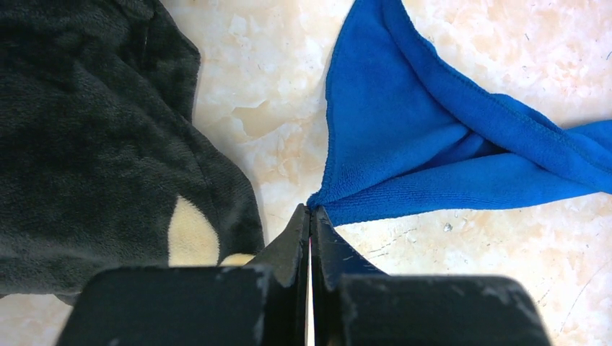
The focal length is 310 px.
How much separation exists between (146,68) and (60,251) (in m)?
0.119

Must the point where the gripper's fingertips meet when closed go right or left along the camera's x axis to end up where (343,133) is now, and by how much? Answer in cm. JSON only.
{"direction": "right", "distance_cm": 2.7}

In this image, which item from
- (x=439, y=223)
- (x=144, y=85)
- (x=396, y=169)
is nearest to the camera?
(x=144, y=85)

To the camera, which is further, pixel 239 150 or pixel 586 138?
pixel 586 138

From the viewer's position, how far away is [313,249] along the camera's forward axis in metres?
0.096

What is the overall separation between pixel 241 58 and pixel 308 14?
0.231 ft

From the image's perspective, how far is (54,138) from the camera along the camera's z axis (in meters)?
0.140

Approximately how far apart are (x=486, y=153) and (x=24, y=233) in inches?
13.14

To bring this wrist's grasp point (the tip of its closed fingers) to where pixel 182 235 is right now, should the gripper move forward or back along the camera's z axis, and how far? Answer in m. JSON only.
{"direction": "forward", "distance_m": 0.047}

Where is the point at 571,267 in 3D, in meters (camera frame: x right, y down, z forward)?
(0.269, 0.098, 0.318)

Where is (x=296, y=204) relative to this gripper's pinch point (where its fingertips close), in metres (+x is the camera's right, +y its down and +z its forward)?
(-0.013, 0.007, 0.118)

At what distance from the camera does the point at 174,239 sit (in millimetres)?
192

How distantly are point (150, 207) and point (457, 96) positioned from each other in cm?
25.8

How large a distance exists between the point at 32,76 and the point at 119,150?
0.155ft

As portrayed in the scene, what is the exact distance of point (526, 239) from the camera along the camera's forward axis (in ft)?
1.011

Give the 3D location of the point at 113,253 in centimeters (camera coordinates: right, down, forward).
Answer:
(-10.6, 4.3, 16.6)

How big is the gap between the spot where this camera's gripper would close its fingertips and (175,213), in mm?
91

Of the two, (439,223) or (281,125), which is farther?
(439,223)

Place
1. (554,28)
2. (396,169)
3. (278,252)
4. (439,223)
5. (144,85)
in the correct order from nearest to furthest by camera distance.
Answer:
1. (278,252)
2. (144,85)
3. (396,169)
4. (439,223)
5. (554,28)

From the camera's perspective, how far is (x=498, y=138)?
11.02 inches

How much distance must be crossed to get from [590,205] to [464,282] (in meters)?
0.399

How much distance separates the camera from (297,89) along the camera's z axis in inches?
10.48

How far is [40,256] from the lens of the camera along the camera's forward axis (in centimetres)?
15.3

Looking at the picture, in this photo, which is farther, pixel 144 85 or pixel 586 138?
pixel 586 138

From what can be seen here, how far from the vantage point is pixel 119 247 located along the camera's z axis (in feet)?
0.546

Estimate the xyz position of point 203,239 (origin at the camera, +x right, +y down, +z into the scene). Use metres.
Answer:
(-0.072, 0.045, 0.208)

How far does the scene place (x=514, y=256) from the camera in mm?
306
